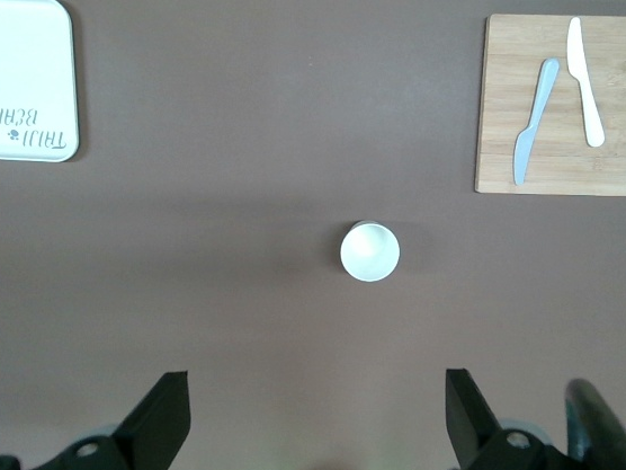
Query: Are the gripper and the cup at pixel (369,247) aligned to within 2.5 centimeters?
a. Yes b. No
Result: b
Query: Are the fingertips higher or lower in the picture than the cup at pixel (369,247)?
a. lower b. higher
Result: a
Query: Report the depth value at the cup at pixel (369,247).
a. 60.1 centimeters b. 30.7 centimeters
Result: a
